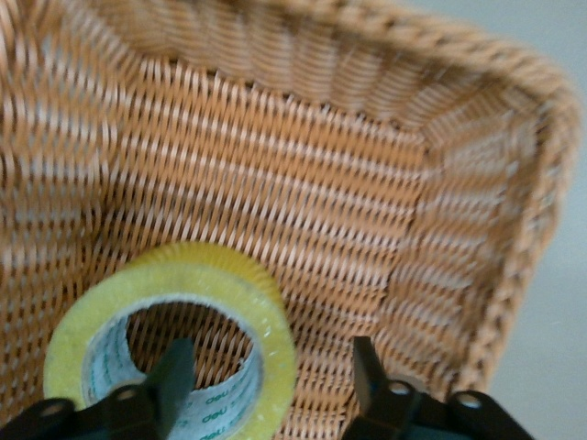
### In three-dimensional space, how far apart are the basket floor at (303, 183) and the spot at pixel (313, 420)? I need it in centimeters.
14.3 cm

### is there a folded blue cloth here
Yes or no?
no

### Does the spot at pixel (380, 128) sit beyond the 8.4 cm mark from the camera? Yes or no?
yes

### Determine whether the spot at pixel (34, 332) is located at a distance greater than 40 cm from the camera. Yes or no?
no

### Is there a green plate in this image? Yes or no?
no

